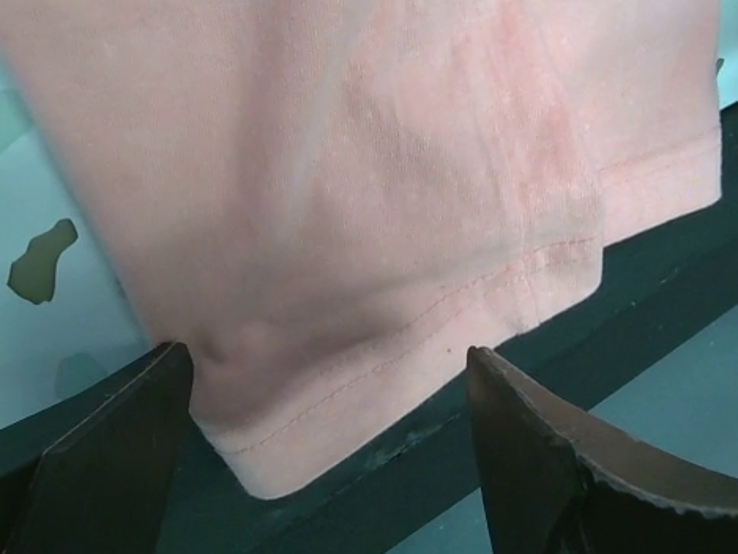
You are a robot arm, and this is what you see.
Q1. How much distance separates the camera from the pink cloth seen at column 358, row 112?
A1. 14.1 cm.

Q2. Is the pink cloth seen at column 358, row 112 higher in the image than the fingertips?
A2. Yes.

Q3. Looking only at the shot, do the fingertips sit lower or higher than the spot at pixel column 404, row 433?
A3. Higher.

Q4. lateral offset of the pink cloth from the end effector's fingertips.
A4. Right: 0.8 cm.

